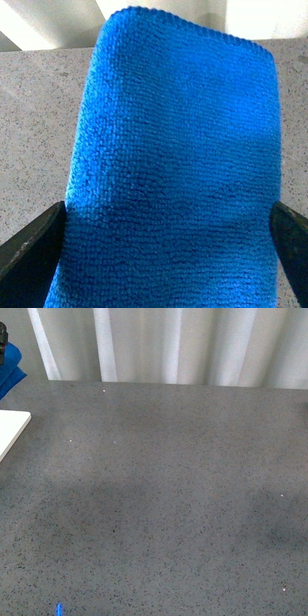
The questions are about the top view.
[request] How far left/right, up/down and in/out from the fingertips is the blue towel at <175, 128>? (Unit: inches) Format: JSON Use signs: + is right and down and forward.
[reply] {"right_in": 0.2, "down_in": -1.1, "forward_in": 0.8}
